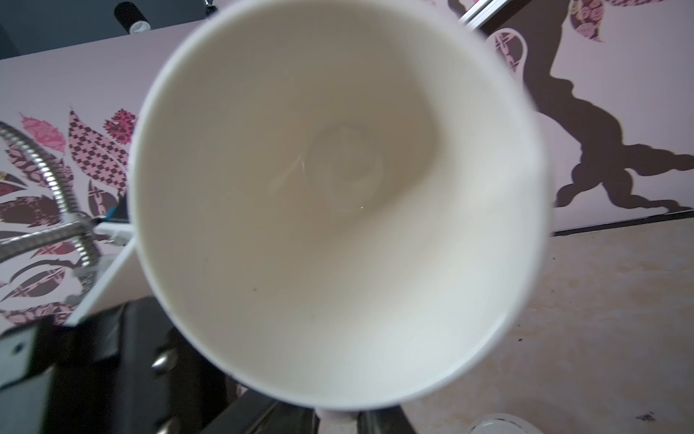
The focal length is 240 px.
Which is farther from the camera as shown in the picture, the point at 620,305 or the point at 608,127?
the point at 608,127

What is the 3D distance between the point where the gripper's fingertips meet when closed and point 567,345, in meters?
0.416

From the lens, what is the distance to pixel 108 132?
53.8 centimetres

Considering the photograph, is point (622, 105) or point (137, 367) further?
point (622, 105)

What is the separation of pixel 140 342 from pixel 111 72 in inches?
28.79

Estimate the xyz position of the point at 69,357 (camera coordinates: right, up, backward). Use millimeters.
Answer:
(-93, -48, -83)

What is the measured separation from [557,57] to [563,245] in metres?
0.309

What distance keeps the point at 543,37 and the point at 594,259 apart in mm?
351

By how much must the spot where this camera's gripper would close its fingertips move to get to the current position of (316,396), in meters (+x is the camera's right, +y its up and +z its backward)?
(-0.006, 0.009, 0.037)

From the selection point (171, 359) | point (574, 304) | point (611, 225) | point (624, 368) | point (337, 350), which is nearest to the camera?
point (337, 350)

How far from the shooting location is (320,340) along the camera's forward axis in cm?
7.1

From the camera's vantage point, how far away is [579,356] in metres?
0.317

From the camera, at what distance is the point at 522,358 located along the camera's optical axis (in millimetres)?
357

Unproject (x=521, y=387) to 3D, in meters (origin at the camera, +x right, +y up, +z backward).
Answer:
(0.251, -0.228, -0.332)

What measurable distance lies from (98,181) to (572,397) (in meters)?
0.868

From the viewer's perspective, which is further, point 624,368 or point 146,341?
point 624,368

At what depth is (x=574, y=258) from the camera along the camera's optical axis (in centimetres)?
42.5

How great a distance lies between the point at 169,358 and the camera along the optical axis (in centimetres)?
9.0

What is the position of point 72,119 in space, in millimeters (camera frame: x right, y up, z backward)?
(-559, 174, -508)

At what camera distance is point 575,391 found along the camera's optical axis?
29.5 centimetres

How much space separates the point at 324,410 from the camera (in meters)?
0.060

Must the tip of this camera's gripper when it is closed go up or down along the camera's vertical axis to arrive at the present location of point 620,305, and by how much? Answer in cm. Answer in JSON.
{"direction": "down", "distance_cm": 7.2}

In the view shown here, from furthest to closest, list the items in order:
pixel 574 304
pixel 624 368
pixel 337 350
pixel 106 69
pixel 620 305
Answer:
pixel 106 69 → pixel 574 304 → pixel 620 305 → pixel 624 368 → pixel 337 350

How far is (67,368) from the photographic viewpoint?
79mm

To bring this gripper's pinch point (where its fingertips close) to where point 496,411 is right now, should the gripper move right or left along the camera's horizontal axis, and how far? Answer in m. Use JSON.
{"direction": "right", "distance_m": 0.215}

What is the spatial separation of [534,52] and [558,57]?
0.035m

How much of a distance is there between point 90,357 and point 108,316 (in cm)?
1.3
